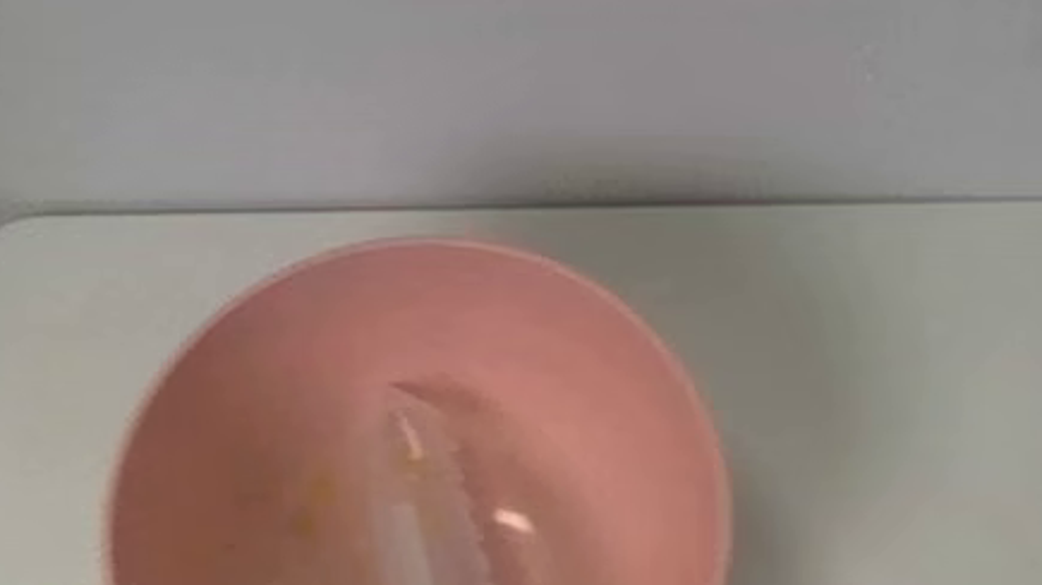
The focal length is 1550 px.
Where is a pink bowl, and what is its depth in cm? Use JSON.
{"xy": [221, 523], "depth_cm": 41.6}
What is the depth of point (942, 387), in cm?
45.3
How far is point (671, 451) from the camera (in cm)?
38.5
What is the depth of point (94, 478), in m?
0.478
